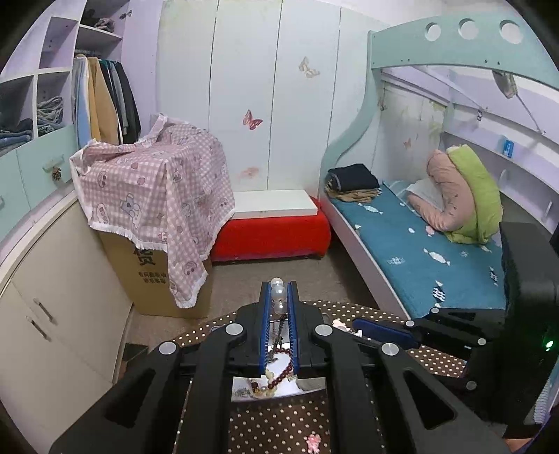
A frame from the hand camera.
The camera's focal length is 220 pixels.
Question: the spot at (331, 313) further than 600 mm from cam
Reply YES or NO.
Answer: NO.

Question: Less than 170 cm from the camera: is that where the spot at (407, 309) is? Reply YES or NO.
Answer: YES.

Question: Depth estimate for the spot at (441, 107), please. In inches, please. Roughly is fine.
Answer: Roughly 50 in.

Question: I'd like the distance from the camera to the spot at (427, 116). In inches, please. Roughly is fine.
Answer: Roughly 52 in.

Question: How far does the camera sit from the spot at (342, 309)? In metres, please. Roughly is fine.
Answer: Roughly 0.34 m.

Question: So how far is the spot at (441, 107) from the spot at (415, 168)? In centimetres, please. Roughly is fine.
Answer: Roughly 68 cm.

